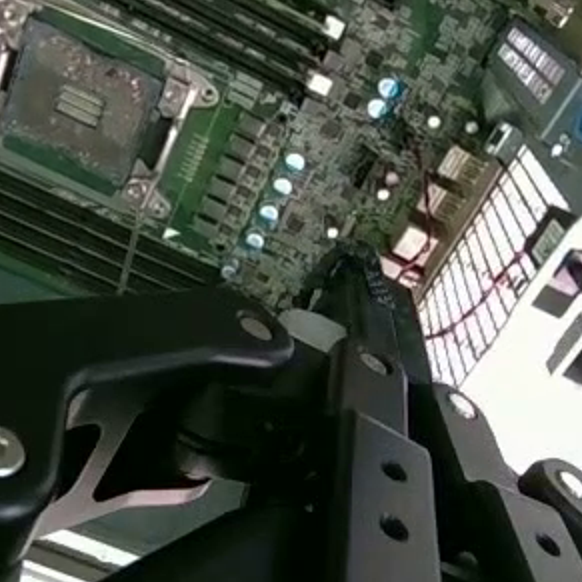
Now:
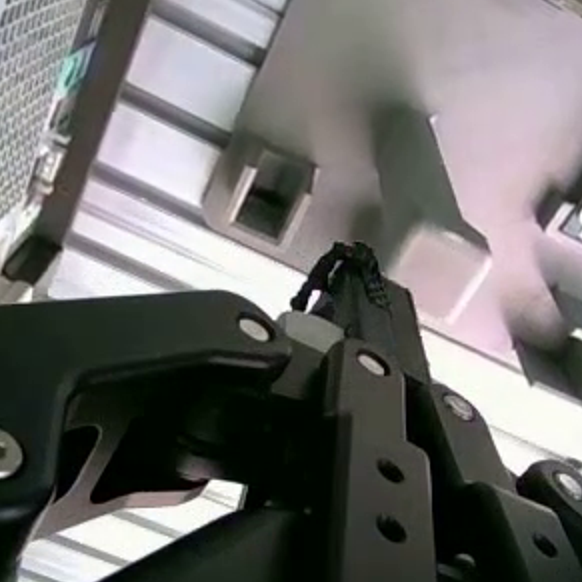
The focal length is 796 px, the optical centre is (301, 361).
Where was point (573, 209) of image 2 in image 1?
out of view
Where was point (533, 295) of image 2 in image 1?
out of view
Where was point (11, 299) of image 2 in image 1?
hidden
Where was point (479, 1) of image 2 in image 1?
out of view
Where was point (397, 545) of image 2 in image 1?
on the gripper
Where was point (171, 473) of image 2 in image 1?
on the gripper
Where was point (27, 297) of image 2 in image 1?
hidden
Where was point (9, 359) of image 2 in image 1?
on the gripper
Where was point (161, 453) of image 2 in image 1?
on the gripper
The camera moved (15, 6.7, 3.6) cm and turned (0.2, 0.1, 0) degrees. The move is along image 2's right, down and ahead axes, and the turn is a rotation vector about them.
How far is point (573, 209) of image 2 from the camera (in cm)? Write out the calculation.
Match in image 1: out of view, so can't triangulate
Depth by eye ≈ 35.3 cm
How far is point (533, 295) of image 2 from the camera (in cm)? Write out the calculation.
Match in image 1: out of view, so can't triangulate
Depth by eye ≈ 39.0 cm
